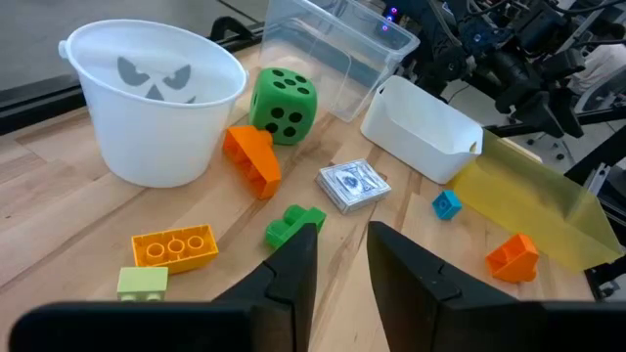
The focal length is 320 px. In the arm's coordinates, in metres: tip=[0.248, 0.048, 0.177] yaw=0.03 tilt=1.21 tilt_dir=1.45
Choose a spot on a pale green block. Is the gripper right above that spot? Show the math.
Pale green block: pixel (142, 285)
Where the gripper would land: below the image
Gap right in the image ≈ -0.084 m
Gap up in the image ≈ 0.050 m
Image right, in the arm's axes = (cos(yaw), sin(yaw)) = (cos(0.03), sin(0.03)) = (1.000, 0.030)
Image up, in the arm's axes = (-sin(yaw), cos(yaw)) = (-0.030, 1.000)
Move = gap right · image right + gap up · image up = -0.084 · (1.000, 0.030) + 0.050 · (-0.030, 1.000) = (-0.086, 0.047) m
Target = tip + move = (0.248, 0.048) + (-0.086, 0.047) = (0.162, 0.095) m
Length of the move = √((-0.086)² + 0.047²) = 0.098 m
Lined up (within 0.02 m)? 0.098 ≥ 0.02, so no
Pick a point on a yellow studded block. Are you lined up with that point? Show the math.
Yellow studded block: pixel (174, 247)
Where the gripper would land: below the image
Gap right in the image ≈ -0.074 m
Gap up in the image ≈ 0.094 m
Image right, in the arm's axes = (cos(yaw), sin(yaw)) = (cos(0.03), sin(0.03)) = (1.000, 0.030)
Image up, in the arm's axes = (-sin(yaw), cos(yaw)) = (-0.030, 1.000)
Move = gap right · image right + gap up · image up = -0.074 · (1.000, 0.030) + 0.094 · (-0.030, 1.000) = (-0.077, 0.092) m
Target = tip + move = (0.248, 0.048) + (-0.077, 0.092) = (0.171, 0.140) m
Length of the move = √((-0.077)² + 0.092²) = 0.120 m
Lined up (within 0.02 m)? 0.120 ≥ 0.02, so no
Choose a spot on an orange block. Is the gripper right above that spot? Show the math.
Orange block: pixel (252, 157)
Where the gripper would land: below the image
Gap right in the image ≈ -0.027 m
Gap up in the image ≈ 0.221 m
Image right, in the arm's axes = (cos(yaw), sin(yaw)) = (cos(0.03), sin(0.03)) = (1.000, 0.030)
Image up, in the arm's axes = (-sin(yaw), cos(yaw)) = (-0.030, 1.000)
Move = gap right · image right + gap up · image up = -0.027 · (1.000, 0.030) + 0.221 · (-0.030, 1.000) = (-0.034, 0.220) m
Target = tip + move = (0.248, 0.048) + (-0.034, 0.220) = (0.214, 0.268) m
Length of the move = √((-0.034)² + 0.220²) = 0.223 m
Lined up (within 0.02 m)? 0.223 ≥ 0.02, so no
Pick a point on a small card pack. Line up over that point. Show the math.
Small card pack: pixel (352, 184)
Where the gripper would land: below the image
Gap right in the image ≈ 0.108 m
Gap up in the image ≈ 0.240 m
Image right, in the arm's axes = (cos(yaw), sin(yaw)) = (cos(0.03), sin(0.03)) = (1.000, 0.030)
Image up, in the arm's axes = (-sin(yaw), cos(yaw)) = (-0.030, 1.000)
Move = gap right · image right + gap up · image up = 0.108 · (1.000, 0.030) + 0.240 · (-0.030, 1.000) = (0.101, 0.243) m
Target = tip + move = (0.248, 0.048) + (0.101, 0.243) = (0.349, 0.291) m
Length of the move = √(0.101² + 0.243²) = 0.263 m
Lined up before the move (within 0.02 m)? 0.263 ≥ 0.02, so no
